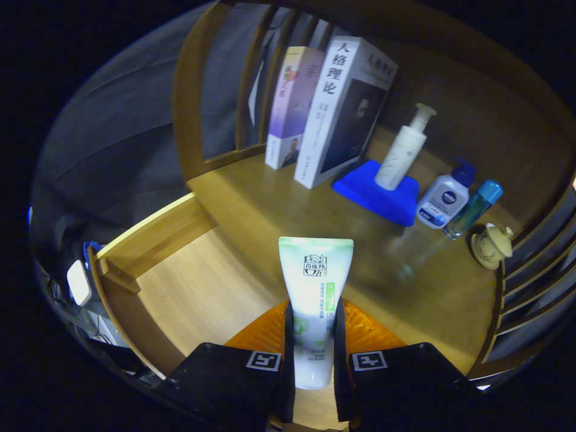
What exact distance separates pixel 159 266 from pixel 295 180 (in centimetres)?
30.4

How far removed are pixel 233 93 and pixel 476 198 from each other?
2.695ft

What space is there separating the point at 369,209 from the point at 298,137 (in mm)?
171

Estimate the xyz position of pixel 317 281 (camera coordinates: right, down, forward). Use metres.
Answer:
(0.018, 0.047, 0.116)

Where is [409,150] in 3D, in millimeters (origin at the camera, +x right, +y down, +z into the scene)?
(170, -112, 230)

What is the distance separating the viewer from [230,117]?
26.53 inches

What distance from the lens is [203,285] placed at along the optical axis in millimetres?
287

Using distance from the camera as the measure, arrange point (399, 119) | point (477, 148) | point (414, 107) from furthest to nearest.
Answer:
point (399, 119) → point (414, 107) → point (477, 148)

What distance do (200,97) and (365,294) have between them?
33.7 centimetres

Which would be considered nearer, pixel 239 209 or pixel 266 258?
pixel 266 258

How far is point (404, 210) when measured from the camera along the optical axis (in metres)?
0.247

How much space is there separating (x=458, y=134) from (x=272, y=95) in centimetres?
32.5

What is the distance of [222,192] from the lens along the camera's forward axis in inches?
10.81

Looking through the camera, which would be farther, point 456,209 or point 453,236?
point 453,236

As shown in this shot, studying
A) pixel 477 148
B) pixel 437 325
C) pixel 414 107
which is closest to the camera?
pixel 437 325

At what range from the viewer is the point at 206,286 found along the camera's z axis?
287mm

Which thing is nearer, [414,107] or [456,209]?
[456,209]

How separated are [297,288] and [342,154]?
24.7 centimetres

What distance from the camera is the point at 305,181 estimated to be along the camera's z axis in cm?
29.5

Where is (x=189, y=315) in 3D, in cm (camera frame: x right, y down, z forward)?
(-16.5, 17.5, 24.6)

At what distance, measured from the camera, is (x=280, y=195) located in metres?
0.281

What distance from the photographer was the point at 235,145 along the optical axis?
314 mm

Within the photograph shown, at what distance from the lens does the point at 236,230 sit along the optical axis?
0.756 feet
